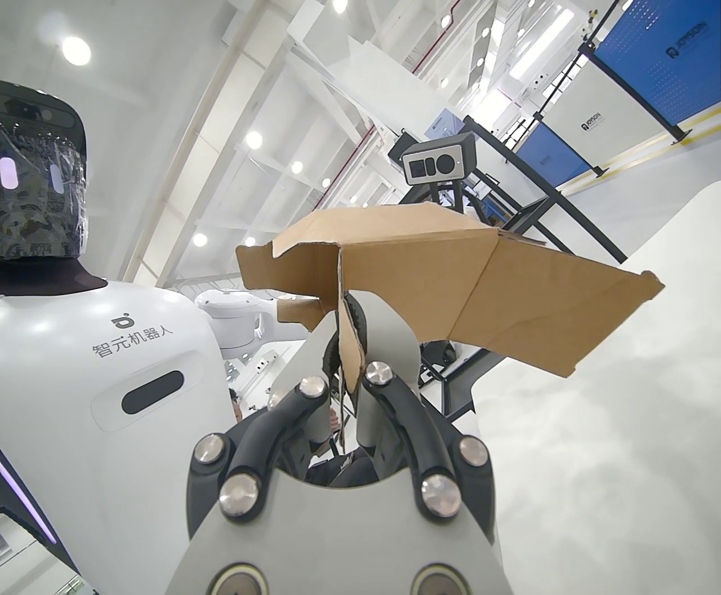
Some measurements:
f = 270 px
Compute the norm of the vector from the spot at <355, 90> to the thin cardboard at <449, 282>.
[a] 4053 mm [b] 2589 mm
[a] 4053 mm
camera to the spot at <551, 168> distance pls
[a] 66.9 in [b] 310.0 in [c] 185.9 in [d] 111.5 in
[d] 111.5 in
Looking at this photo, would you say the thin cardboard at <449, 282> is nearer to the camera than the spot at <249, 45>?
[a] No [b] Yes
[b] Yes
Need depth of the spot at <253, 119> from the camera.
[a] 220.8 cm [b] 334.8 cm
[b] 334.8 cm
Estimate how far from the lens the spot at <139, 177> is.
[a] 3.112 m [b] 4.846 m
[a] 3.112 m
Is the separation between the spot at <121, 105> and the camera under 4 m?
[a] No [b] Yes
[b] Yes
